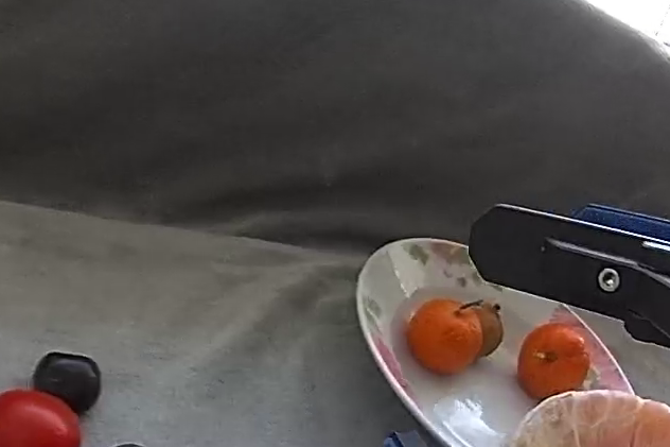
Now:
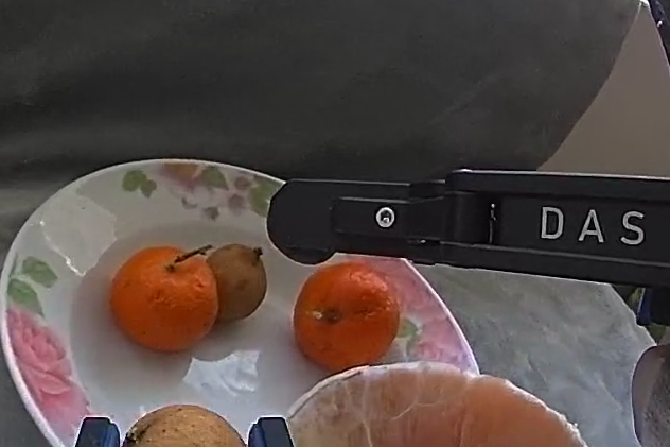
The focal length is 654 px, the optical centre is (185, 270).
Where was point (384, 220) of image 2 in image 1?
[607, 282]
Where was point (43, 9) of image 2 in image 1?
[352, 114]
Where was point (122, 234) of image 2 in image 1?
[413, 289]
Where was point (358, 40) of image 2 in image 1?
[555, 160]
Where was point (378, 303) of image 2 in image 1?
[579, 350]
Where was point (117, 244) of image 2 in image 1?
[411, 295]
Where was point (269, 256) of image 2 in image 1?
[503, 311]
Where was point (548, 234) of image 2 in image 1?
moved
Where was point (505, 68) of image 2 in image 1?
[652, 186]
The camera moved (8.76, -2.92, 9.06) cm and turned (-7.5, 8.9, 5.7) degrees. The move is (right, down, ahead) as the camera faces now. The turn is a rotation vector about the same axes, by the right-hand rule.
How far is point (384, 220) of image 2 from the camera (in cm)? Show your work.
Match in image 1: (607, 282)
Lens distortion: too large to triangulate
Estimated depth ≈ 15.1 cm
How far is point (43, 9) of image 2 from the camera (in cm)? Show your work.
Match in image 1: (352, 114)
Lens distortion: too large to triangulate
Estimated depth ≈ 25.4 cm
